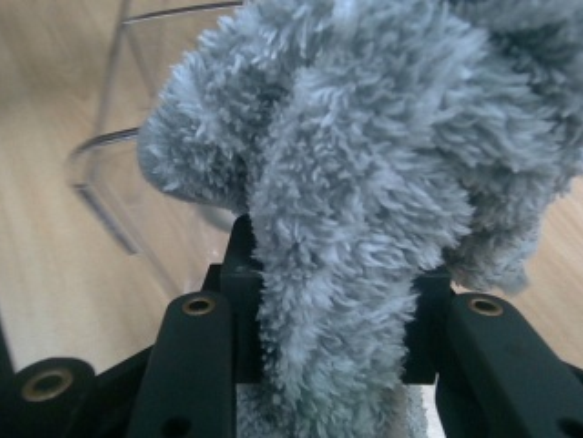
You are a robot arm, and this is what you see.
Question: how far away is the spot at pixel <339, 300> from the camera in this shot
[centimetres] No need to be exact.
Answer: 7

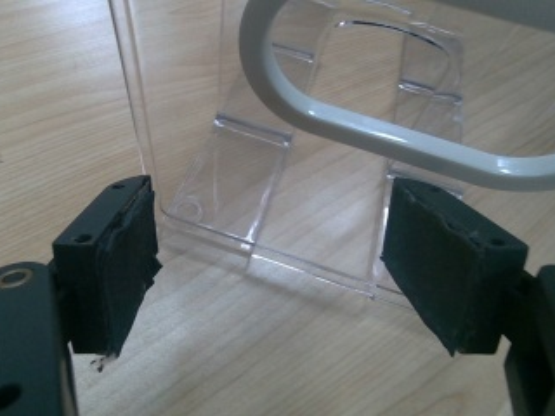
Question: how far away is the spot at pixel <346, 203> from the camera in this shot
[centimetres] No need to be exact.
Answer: 20

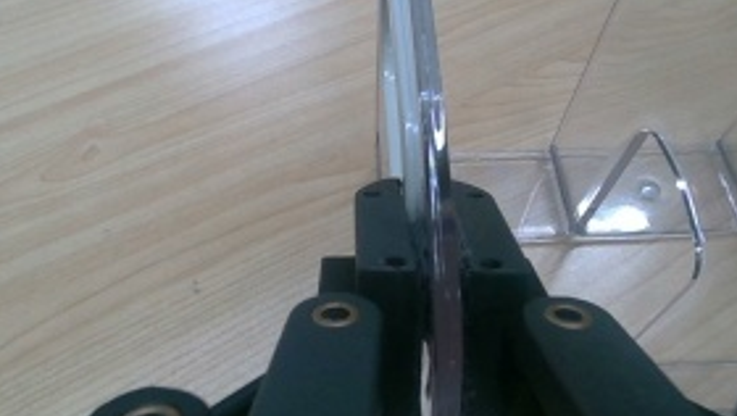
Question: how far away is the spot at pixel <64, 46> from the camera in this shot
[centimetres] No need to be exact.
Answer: 30

